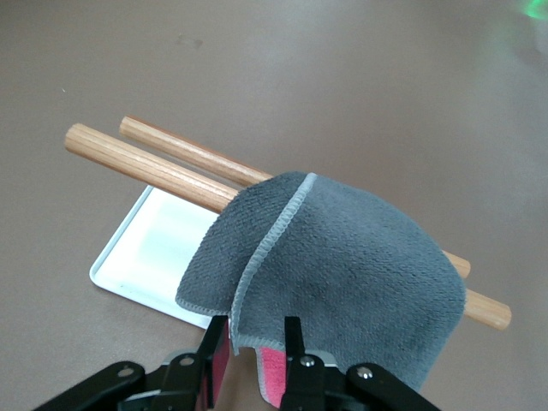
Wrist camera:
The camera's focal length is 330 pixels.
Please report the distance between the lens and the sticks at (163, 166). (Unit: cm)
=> Roughly 16.0 cm
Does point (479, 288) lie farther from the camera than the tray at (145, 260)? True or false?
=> True
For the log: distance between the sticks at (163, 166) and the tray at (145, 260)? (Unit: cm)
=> Roughly 13.1 cm
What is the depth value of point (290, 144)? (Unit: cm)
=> Roughly 37.2 cm
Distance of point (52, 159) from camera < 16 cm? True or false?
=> False
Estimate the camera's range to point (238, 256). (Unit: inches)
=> Roughly 6.1 in
